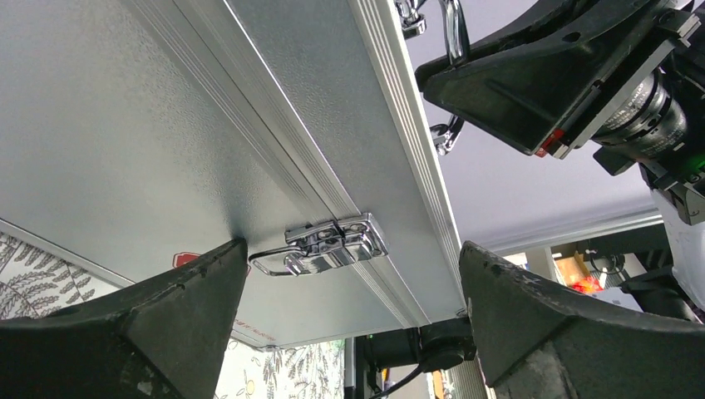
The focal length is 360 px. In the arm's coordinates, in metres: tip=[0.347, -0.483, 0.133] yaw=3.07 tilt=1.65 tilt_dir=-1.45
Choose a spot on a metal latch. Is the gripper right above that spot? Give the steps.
Metal latch: at (329, 245)
Going straight down, the gripper lands at: (348, 248)
Offset right in the picture ~ -0.011 m
Offset up in the picture ~ -0.008 m
Picture right, in the arm's axes = (cos(yaw), sin(yaw)) = (cos(3.07), sin(3.07)) = (-0.997, 0.072)
Picture up, in the arm's axes = (-sin(yaw), cos(yaw)) = (-0.072, -0.997)
Move = offset right * picture right + offset up * picture up = -0.011 * (-0.997, 0.072) + (-0.008) * (-0.072, -0.997) = (0.012, 0.007) m
Goal = tip + move = (0.347, -0.483) + (0.012, 0.007) = (0.359, -0.476) m
Distance to move = sqrt(0.012**2 + 0.007**2) = 0.014 m
Lined up (within 0.02 m)? 0.014 < 0.02, so yes
